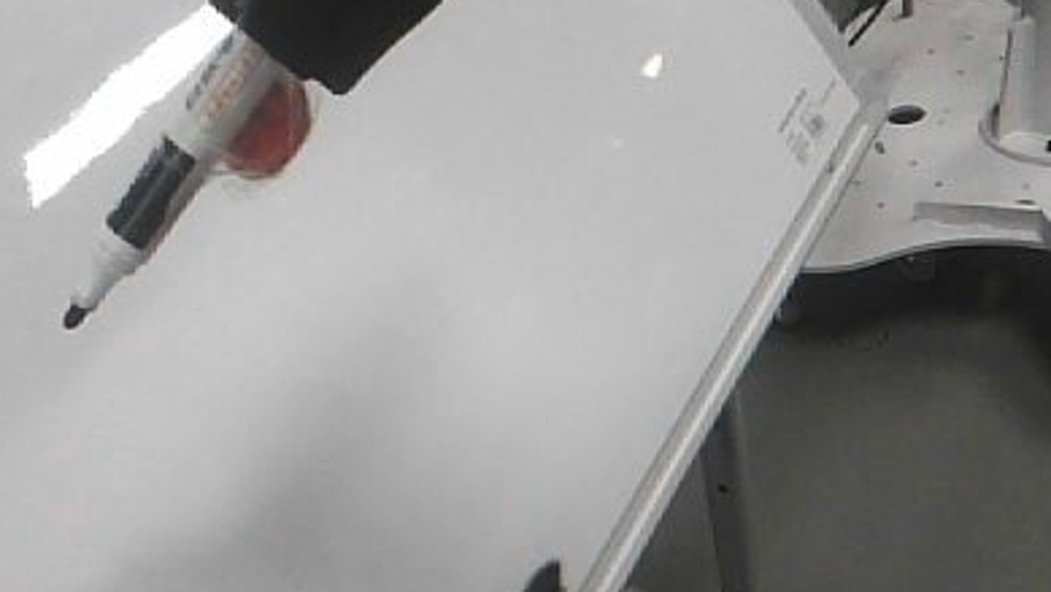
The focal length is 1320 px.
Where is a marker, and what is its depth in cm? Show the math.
Pixel: (241, 71)
Opposite edges: (95, 263), (263, 51)
Span in pixels = √((263 - 95)² + (263 - 51)²) = 270 px
Real span ≈ 6.7 cm
Distance from the camera = focal length × real span / span in pixels = 1320 × 6.7 / 270 = 32.8 cm
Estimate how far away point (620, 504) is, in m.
0.573
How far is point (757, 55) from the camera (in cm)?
70.9
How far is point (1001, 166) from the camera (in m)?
1.789
